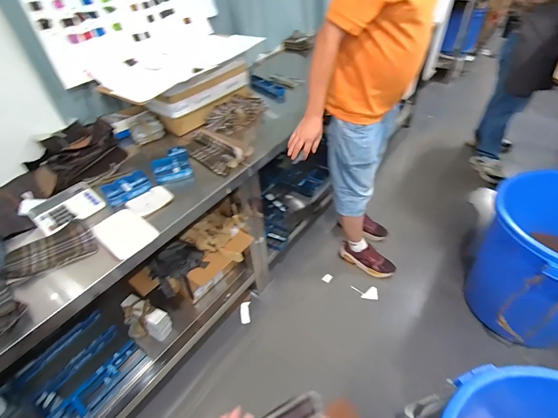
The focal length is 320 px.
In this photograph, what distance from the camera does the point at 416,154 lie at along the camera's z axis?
2.60 metres

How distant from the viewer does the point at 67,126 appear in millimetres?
1370

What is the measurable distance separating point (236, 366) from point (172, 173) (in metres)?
0.93

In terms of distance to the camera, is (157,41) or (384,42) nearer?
(384,42)

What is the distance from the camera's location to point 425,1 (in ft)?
3.44

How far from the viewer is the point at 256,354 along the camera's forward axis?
1.50 metres

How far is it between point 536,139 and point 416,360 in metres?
1.86

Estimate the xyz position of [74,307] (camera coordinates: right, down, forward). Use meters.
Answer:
(-0.539, 0.259, 0.805)

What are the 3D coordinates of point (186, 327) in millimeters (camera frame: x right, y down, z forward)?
(-400, 511, 1344)

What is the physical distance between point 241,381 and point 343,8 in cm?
150.4

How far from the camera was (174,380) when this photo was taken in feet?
4.40

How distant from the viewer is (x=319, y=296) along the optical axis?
1.67 m

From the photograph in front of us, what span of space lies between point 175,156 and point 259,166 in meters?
0.34

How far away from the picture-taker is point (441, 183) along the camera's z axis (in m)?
2.31

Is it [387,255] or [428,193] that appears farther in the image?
[428,193]

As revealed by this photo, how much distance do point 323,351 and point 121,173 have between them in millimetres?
1217

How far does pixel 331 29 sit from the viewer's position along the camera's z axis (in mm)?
1055

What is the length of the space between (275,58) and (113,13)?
3.637 feet

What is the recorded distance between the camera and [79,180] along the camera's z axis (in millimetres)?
1174

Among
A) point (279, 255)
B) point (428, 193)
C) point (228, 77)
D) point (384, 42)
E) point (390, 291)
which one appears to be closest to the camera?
point (384, 42)

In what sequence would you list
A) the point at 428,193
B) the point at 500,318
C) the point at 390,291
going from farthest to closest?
the point at 428,193
the point at 390,291
the point at 500,318

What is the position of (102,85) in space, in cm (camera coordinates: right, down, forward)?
(-80.9, -56.5, 140.1)

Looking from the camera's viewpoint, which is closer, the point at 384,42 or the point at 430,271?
the point at 384,42
